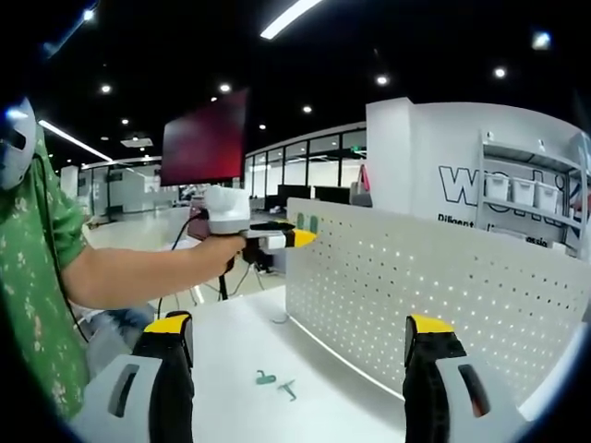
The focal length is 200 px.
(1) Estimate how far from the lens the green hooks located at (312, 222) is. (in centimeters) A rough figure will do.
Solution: 45cm.
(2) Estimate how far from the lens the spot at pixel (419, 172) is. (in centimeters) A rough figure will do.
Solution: 223cm.
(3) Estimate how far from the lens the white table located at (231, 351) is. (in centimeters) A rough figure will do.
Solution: 41cm.
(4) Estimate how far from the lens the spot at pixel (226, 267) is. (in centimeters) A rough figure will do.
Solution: 31cm.
